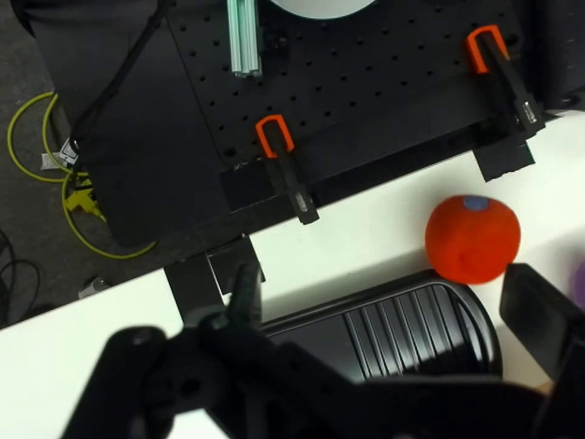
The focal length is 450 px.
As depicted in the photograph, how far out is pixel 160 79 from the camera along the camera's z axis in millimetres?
457

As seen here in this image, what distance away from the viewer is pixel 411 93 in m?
0.431

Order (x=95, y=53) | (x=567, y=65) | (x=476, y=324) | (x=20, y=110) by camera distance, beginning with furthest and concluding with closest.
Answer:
(x=20, y=110) > (x=95, y=53) > (x=476, y=324) > (x=567, y=65)

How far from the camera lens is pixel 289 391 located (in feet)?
0.278

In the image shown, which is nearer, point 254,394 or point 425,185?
point 254,394

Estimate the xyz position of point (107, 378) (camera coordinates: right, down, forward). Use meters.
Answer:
(-0.039, 0.033, 0.094)

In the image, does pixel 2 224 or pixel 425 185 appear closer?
pixel 425 185

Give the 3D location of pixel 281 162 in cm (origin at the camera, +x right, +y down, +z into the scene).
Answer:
(-1.0, -5.3, 41.3)

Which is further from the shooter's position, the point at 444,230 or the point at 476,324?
the point at 476,324

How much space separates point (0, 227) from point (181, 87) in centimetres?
117.9

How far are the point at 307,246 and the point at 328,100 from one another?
5.82 inches

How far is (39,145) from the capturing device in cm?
130.6

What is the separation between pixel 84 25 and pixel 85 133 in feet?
0.363

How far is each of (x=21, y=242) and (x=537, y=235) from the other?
1385 millimetres

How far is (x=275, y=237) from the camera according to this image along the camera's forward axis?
46.4 centimetres

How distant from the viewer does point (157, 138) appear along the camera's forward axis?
1.518 feet

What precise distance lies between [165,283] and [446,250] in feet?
0.949

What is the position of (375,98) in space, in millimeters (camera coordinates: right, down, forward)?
(81, -118, 436)

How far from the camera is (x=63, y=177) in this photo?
1308 millimetres

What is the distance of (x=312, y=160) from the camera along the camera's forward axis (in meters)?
0.435

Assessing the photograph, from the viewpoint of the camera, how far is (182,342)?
115 mm

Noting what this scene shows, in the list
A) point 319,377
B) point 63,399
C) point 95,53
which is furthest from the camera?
point 63,399

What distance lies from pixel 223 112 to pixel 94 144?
143 mm
